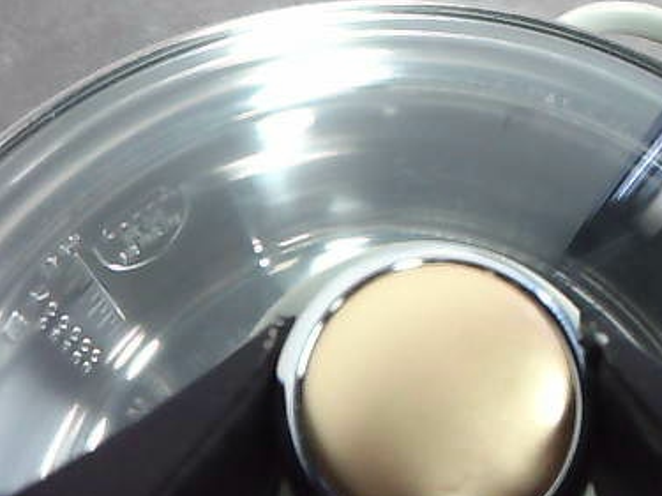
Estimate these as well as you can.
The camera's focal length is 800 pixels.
Query: Could you check which is nearer to the camera, the lid at (210, 198) or the point at (272, 412)?
Result: The point at (272, 412)
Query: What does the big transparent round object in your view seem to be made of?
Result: Clear glass, it seems
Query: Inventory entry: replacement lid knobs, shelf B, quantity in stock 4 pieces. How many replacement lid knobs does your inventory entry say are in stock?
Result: 4 pieces
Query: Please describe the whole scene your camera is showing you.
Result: A clear, curved, round object fills most of the view, with bright reflections and some raised markings on its left side. In front of it, low in the picture, is a smooth gold-coloured disc with a shiny silver rim and dark parts on both sides. A grey surface shows at the top, with a bit of something pale in the upper right corner.
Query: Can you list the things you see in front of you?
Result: I see a clear, round piece of cookware that looks like a lid, a shiny gold-coloured disc with a silver rim, dark parts on either side of the disc, and a grey surface behind.
